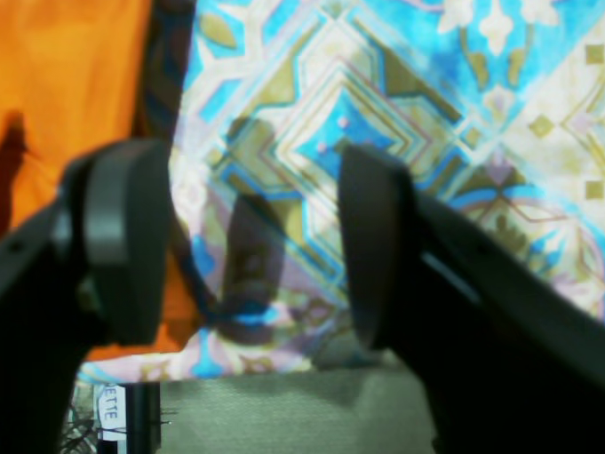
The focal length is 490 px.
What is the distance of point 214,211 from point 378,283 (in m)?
0.107

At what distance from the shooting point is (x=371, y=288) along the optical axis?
0.324ft

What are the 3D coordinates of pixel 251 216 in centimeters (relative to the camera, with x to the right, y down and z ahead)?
(-2.0, -0.4, 19.0)

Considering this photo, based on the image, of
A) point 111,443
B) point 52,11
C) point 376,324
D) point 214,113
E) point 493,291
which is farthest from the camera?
point 111,443

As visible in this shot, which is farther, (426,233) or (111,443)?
(111,443)

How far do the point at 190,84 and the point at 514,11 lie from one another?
125mm

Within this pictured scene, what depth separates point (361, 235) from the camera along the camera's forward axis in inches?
4.17

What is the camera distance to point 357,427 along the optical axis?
956 millimetres

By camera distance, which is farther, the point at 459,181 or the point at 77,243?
the point at 459,181

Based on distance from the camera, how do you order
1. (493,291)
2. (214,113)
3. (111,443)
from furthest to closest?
(111,443) → (214,113) → (493,291)

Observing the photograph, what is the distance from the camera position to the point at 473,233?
88mm

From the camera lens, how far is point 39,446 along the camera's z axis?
0.076 metres

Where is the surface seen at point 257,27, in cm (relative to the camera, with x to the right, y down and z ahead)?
(-1.8, -7.6, 18.2)

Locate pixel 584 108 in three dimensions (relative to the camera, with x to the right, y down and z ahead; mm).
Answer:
(105, -45, 196)

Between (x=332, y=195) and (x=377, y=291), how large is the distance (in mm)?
99

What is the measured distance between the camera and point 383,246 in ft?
0.305

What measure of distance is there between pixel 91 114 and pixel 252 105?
63mm

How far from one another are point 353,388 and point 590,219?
81.3cm

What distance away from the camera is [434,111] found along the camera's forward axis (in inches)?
7.54

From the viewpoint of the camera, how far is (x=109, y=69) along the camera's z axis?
142 millimetres

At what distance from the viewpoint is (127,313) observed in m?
0.086

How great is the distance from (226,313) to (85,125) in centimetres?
9.0

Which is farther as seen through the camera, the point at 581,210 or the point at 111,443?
the point at 111,443
